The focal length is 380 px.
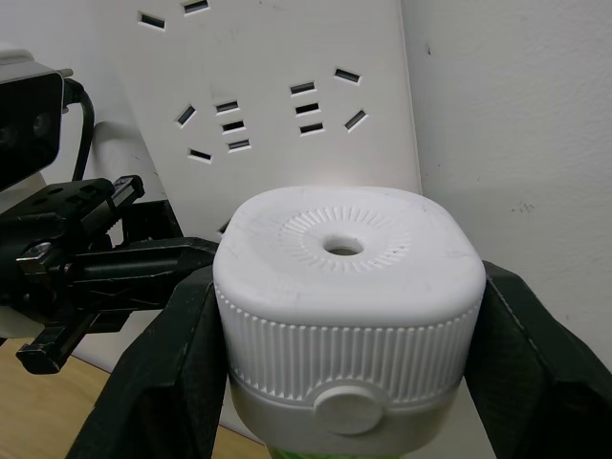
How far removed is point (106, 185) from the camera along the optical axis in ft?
0.53

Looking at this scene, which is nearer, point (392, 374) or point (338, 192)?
point (392, 374)

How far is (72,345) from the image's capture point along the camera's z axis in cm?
13.0

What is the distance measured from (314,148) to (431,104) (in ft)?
0.16

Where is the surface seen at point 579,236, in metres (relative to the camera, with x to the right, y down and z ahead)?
(0.101, 0.001, 0.137)

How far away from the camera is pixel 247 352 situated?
2.82 inches

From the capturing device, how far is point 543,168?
131 mm

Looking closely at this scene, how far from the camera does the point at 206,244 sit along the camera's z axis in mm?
128

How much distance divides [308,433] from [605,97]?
5.17 inches

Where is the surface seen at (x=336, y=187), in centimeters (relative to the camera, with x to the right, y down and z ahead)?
(0.8, -1.3, 10.6)

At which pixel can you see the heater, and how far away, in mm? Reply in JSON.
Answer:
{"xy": [345, 277], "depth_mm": 71}

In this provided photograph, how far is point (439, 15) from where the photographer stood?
0.12m

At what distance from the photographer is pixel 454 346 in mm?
70

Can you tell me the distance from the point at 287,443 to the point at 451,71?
0.12 meters

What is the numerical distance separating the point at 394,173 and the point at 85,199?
0.393 ft

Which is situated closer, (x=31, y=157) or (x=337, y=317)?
(x=337, y=317)

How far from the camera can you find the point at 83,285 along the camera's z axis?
0.13 meters
